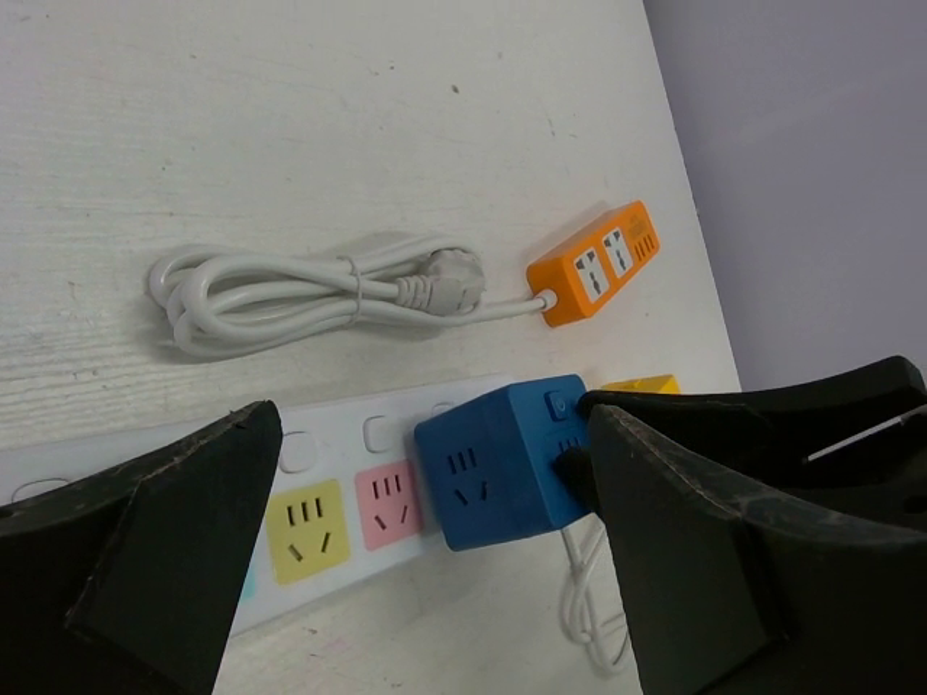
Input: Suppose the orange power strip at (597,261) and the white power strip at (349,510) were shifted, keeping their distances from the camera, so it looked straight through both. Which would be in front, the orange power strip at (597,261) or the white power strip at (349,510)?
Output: the white power strip
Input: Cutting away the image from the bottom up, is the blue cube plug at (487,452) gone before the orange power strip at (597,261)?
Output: yes
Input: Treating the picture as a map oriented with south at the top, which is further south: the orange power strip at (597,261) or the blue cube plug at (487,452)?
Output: the orange power strip
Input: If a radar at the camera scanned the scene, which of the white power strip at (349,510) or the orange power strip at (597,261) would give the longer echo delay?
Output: the orange power strip
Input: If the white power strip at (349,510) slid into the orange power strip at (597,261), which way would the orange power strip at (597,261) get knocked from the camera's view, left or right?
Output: right
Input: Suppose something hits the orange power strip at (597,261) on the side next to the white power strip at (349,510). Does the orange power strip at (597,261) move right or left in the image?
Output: right
